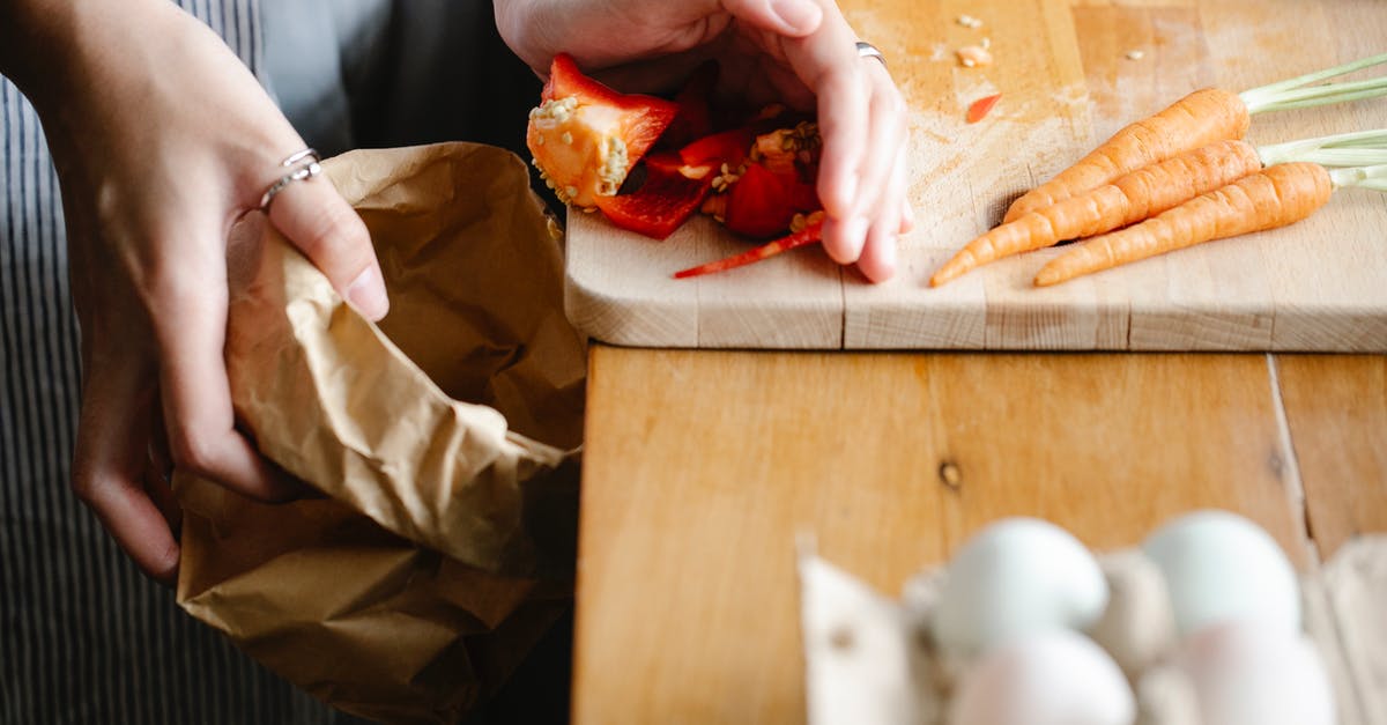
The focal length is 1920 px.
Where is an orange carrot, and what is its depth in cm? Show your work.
Location: (1110, 205)
Opposite edges: (929, 280), (1256, 152)
Span in pixels = √((1256 − 929)² + (280 − 152)²) = 351 px
Real span ≈ 13.3 cm
Distance from the camera = focal length × real span / span in pixels = 1920 × 13.3 / 351 = 72.8 cm
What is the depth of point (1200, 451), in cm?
65.6
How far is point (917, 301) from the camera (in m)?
0.682
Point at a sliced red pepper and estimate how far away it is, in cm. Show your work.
Location: (757, 252)
Opposite edges: (674, 278), (823, 230)
Span in pixels = √((823 − 674)² + (278 − 230)²) = 157 px
Real span ≈ 5.6 cm
Distance from the camera = focal length × real span / span in pixels = 1920 × 5.6 / 157 = 68.5 cm
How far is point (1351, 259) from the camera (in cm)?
70.8
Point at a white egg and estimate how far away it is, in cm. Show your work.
Location: (1015, 586)
Opposite edges: (932, 616), (1096, 560)
Span in pixels = √((1096 − 932)² + (616 − 560)²) = 173 px
Real span ≈ 4.6 cm
Distance from the camera = focal length × real span / span in pixels = 1920 × 4.6 / 173 = 51.1 cm
